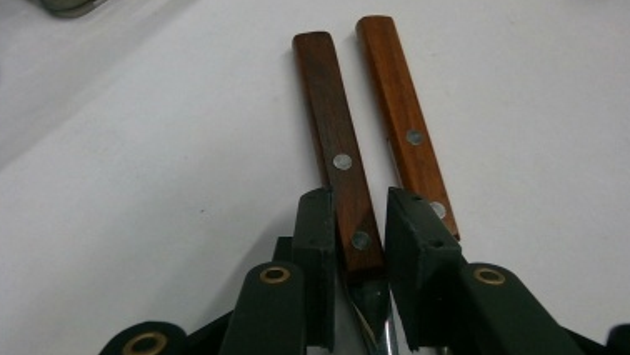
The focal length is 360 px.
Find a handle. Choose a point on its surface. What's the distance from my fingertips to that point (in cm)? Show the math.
Where the fingertips would meet: pixel (359, 219), depth ≈ 11.4 cm
Handle: pixel (407, 134), depth ≈ 12.1 cm
Ahead = object depth − fingertip depth = 12.1 − 11.4 = 0.7 cm
Right of the fingertips ≈ 1.7 cm
Down from the fingertips ≈ -2.8 cm
Straight-line distance = √(ahead² + right² + down²) = √(0.7² + 1.7² + (-2.8)²) = 3.3 cm
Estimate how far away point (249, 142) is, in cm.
12.9
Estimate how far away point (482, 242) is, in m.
0.119
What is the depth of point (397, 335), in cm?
8.9
